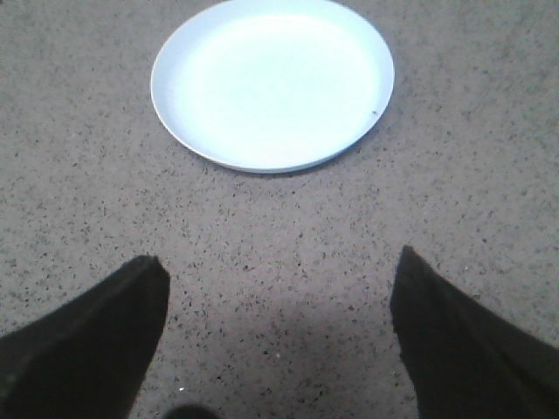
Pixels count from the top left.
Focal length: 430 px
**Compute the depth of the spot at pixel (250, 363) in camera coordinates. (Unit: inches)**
9.4

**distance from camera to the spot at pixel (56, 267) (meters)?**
0.273

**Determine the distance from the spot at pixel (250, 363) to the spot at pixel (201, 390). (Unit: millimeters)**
29

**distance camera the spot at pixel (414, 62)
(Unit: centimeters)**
34.8

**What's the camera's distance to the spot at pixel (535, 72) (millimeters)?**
333

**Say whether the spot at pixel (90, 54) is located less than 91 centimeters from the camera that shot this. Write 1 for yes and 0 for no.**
1

